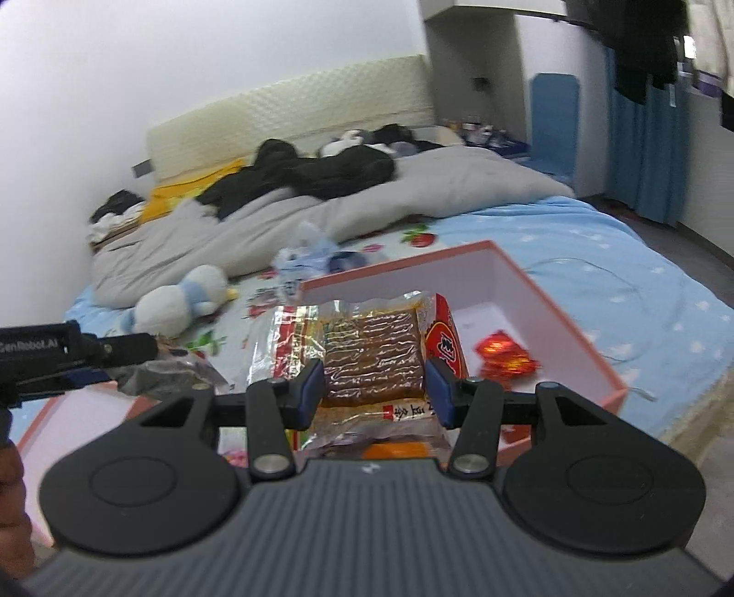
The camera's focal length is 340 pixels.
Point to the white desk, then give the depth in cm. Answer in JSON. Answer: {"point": null, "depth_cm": null}
Which lies at a shorter distance from the camera: the surface at (343, 157) or the surface at (550, 183)? Answer in JSON. Answer: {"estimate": "surface at (550, 183)"}
Find a bed. Give the pixel, then the depth in cm. Answer in JSON. Answer: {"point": [550, 229], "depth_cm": 73.2}
